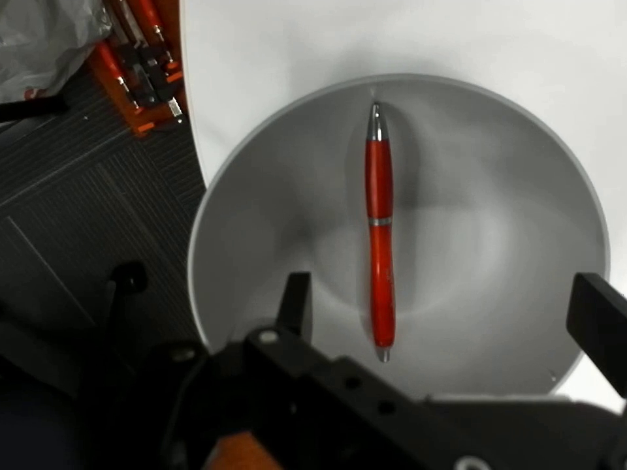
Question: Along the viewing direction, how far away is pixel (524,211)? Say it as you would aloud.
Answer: twenty-two centimetres

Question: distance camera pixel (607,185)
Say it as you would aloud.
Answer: twenty-four centimetres

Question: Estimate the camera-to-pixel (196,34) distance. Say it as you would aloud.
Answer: twenty-three centimetres

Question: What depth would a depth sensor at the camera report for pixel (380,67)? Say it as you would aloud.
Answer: twenty-three centimetres

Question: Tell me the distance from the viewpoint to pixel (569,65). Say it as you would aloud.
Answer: twenty-two centimetres

